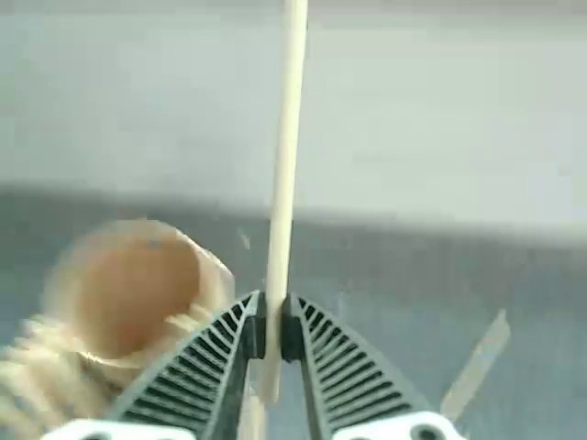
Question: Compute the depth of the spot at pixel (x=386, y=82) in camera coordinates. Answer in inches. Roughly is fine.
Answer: 16 inches.

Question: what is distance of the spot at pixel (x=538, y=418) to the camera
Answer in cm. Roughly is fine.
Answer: 33 centimeters.

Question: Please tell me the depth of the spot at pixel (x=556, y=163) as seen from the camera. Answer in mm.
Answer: 435 millimeters.

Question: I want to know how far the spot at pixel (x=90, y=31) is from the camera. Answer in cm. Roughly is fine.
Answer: 42 centimeters.

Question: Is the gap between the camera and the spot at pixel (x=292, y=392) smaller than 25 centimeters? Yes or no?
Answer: No.

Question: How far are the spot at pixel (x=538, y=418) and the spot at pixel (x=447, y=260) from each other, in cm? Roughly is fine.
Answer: 16 centimeters.

